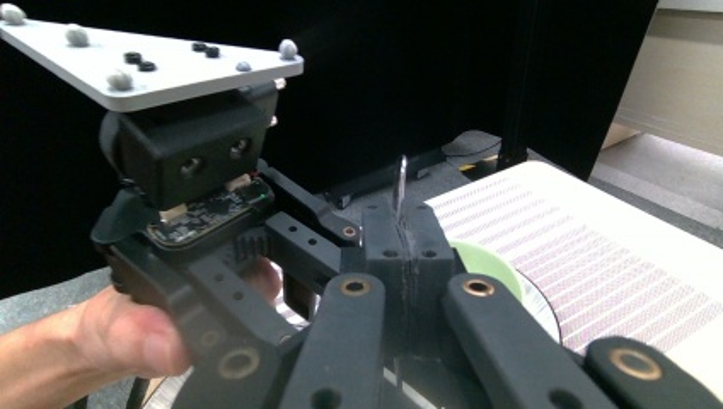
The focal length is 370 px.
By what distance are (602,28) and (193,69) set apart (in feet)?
4.50

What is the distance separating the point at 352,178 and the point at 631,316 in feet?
4.13

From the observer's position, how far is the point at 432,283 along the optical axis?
0.08 m

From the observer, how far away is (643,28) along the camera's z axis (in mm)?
1035

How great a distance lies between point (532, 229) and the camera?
46.2cm

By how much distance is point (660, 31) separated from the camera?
1.27m

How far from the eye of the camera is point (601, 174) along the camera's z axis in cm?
167.0

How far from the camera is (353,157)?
150.8 cm

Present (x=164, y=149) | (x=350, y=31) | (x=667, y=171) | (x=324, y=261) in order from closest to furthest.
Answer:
(x=164, y=149), (x=324, y=261), (x=350, y=31), (x=667, y=171)

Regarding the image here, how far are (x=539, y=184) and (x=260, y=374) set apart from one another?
56.2 cm

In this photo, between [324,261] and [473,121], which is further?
[473,121]

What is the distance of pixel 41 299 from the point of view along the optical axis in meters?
1.27

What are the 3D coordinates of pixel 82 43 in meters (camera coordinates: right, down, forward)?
(-0.095, -0.055, 0.126)

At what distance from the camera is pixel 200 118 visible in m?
0.13

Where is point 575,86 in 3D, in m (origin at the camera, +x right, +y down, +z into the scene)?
(0.748, -0.412, 1.276)

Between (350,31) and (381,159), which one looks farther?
(381,159)

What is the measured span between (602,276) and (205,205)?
40.9cm
